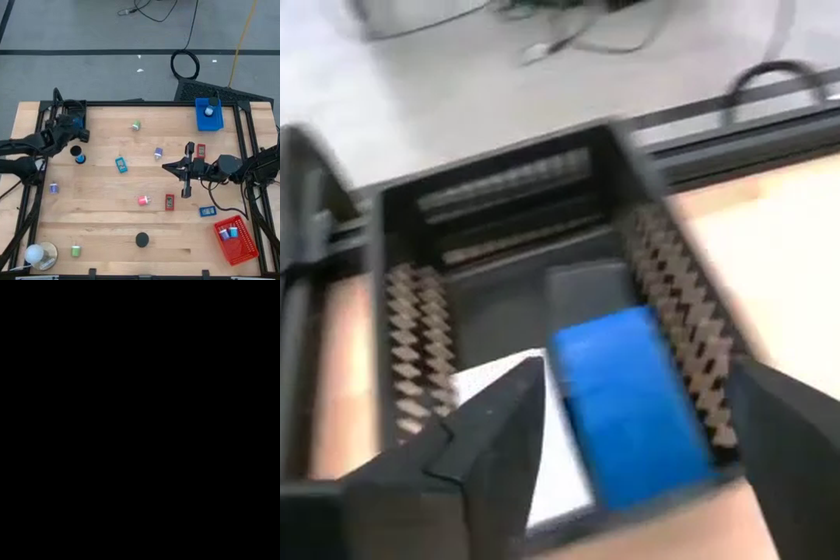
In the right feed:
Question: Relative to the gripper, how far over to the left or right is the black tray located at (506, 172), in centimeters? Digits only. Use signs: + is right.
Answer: -4.7

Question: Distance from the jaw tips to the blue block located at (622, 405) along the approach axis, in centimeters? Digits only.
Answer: 3.9

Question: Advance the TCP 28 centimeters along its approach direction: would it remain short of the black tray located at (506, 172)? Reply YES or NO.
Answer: NO

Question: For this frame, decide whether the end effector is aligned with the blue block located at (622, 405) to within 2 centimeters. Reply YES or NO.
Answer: NO

